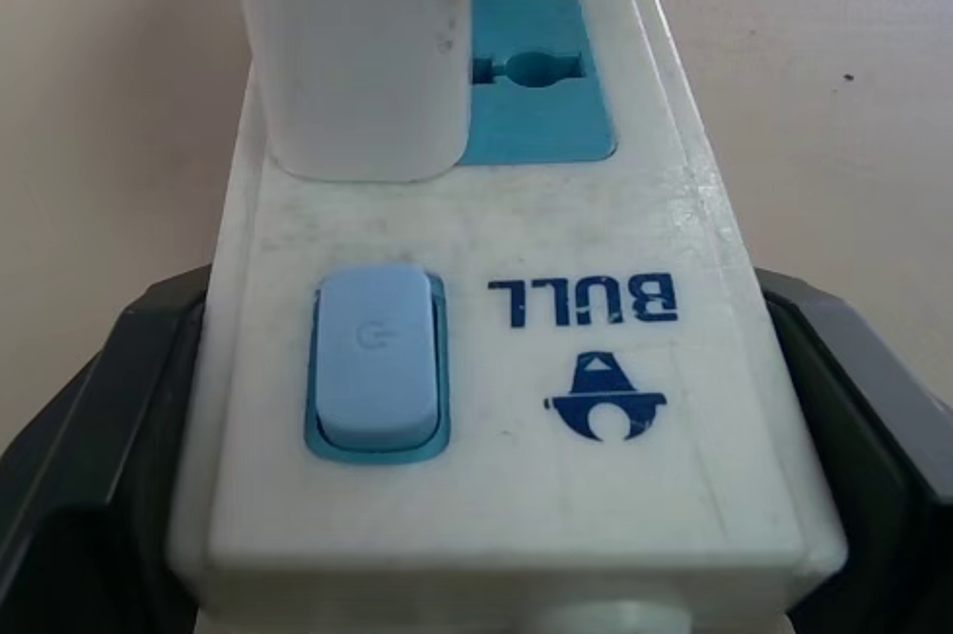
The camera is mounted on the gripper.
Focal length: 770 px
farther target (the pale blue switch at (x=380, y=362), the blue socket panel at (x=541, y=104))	the blue socket panel
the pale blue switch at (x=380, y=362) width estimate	0.011 meters
